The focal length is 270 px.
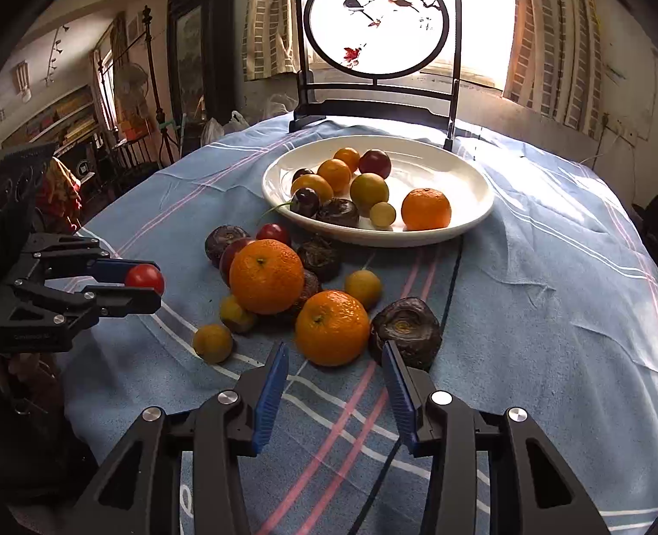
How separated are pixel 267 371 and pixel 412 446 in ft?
0.20

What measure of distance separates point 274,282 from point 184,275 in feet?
0.42

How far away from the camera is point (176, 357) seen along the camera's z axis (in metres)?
0.15

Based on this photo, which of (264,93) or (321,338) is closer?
(321,338)

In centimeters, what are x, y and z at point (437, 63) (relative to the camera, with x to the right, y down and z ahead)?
(46.3, -91.0, 83.8)

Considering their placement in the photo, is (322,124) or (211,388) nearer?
(211,388)

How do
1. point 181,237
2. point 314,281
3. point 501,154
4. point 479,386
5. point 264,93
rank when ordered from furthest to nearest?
1. point 264,93
2. point 501,154
3. point 181,237
4. point 314,281
5. point 479,386

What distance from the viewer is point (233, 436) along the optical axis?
6.1 cm

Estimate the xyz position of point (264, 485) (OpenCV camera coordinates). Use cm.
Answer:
(-3.2, 10.2, 9.1)

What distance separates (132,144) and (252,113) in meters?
2.00

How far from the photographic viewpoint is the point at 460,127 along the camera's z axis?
539mm

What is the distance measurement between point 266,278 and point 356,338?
57 millimetres

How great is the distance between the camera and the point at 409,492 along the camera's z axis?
81mm

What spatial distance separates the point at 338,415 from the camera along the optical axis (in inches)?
4.86

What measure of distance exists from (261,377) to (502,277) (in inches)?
7.82

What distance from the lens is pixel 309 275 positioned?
0.18 m

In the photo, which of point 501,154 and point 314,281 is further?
point 501,154

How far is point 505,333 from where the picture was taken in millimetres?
147

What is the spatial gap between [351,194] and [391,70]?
0.40 meters

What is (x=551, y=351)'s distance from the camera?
12.6 cm

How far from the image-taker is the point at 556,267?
19.7 centimetres

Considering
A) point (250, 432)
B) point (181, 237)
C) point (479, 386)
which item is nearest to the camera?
point (250, 432)

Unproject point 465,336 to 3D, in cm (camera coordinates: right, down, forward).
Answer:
(8.8, 4.4, 15.0)
